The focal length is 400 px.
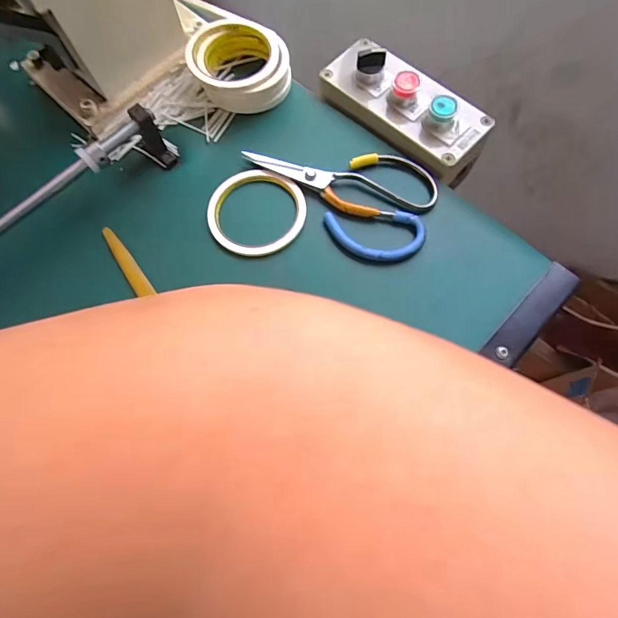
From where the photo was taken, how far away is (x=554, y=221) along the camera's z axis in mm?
1040

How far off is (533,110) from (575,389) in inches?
23.58

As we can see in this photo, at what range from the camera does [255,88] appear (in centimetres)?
40.0

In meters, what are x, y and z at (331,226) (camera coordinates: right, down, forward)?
(0.021, -0.077, 0.368)

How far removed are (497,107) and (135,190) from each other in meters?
0.872

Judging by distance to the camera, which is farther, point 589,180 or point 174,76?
point 589,180

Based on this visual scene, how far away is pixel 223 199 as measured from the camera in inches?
15.20

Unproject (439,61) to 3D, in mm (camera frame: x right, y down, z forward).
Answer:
(275, -523, 840)

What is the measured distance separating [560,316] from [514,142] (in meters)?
0.531

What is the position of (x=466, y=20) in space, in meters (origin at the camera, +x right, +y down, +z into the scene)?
(0.302, -0.555, 0.766)

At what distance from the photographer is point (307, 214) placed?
0.377 meters

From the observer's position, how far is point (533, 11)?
2.307 feet

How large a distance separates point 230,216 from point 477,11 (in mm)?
714

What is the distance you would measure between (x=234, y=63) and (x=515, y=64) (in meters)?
0.638

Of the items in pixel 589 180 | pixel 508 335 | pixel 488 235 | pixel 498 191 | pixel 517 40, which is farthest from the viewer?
pixel 498 191

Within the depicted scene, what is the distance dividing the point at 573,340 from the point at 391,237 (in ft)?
3.456

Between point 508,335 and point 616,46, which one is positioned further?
point 616,46

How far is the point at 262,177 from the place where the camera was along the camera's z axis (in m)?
0.391

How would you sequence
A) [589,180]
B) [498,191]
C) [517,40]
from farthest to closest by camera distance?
[498,191] > [589,180] > [517,40]

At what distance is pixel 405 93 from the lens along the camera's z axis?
0.387 metres

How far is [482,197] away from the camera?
1156 mm

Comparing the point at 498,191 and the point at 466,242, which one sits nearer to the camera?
the point at 466,242

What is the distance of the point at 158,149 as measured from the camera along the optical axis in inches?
15.63
